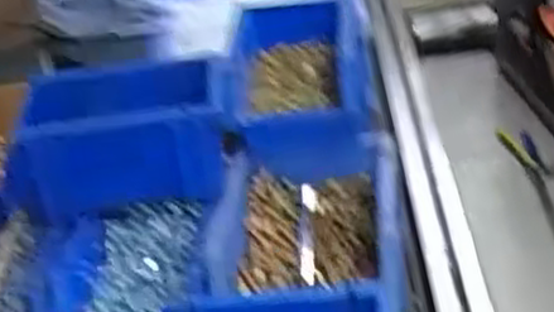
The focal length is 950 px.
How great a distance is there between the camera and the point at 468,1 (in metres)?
1.17

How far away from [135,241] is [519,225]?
31.2 centimetres

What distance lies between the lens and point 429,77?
102.5cm

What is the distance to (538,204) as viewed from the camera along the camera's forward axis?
0.79 meters

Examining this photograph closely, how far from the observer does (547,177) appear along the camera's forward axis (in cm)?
78.3

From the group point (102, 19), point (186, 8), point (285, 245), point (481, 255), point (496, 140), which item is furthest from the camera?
point (102, 19)

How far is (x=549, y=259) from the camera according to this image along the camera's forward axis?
0.72 m

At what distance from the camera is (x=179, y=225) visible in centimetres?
70.6

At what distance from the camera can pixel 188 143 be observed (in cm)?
67.2

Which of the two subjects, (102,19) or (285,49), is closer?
(285,49)

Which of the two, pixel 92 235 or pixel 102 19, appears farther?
pixel 102 19

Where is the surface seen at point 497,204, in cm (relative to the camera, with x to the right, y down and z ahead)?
(18.9, 4.1, 80.4)

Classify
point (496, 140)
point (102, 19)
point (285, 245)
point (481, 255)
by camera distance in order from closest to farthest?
point (285, 245) → point (481, 255) → point (496, 140) → point (102, 19)

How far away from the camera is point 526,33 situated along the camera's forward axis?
983 mm

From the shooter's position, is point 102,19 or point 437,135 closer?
point 437,135

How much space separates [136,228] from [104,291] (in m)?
0.06

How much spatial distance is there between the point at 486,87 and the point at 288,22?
244mm

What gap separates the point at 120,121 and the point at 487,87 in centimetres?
43.4

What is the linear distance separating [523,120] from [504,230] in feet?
0.50

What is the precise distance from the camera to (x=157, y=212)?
714 millimetres

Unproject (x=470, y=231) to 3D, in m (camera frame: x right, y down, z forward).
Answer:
(0.163, 0.064, 0.794)

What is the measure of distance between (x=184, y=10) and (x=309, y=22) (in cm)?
24.0

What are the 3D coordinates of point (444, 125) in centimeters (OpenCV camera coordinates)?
(16.3, -3.0, 91.9)
